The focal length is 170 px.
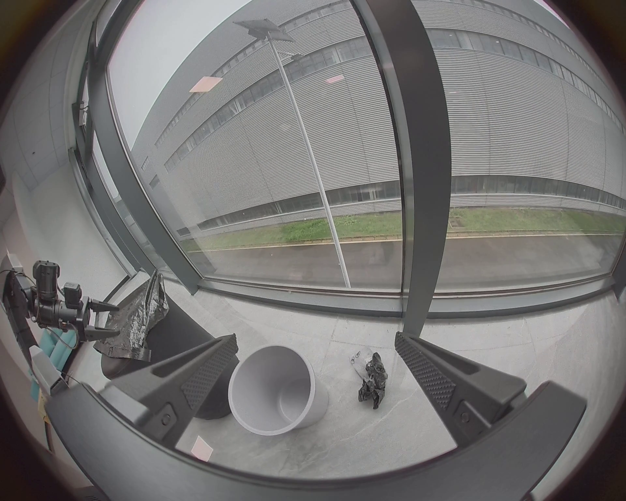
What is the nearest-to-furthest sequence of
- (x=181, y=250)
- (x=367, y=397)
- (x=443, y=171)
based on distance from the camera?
1. (x=443, y=171)
2. (x=367, y=397)
3. (x=181, y=250)

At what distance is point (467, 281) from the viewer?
494 mm

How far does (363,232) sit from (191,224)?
0.916 meters

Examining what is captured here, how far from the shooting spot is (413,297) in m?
0.395

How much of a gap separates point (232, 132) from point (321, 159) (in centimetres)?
31.3

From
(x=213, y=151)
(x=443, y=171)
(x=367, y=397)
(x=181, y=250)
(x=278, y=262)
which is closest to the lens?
(x=443, y=171)

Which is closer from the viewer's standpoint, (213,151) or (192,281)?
(213,151)

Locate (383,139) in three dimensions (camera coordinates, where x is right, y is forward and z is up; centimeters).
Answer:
(16.9, 34.4, 26.9)

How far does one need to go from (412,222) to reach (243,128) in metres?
0.536

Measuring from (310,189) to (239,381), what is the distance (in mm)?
582

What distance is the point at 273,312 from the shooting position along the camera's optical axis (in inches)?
32.26

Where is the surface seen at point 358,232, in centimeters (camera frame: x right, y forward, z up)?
(14.7, 53.8, 6.0)

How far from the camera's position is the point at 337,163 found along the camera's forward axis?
42.5 cm

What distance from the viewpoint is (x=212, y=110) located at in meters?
0.410

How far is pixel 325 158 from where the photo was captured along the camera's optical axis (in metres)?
0.425

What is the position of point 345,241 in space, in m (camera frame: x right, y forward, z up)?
(0.111, 0.577, 0.035)

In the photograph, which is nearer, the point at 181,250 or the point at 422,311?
the point at 422,311

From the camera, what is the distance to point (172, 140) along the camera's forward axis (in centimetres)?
52.5

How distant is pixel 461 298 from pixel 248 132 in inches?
36.82

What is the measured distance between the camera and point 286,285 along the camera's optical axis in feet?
2.835

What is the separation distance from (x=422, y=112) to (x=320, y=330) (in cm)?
73.0

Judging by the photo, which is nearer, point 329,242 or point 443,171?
point 443,171

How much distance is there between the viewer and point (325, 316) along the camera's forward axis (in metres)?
0.713
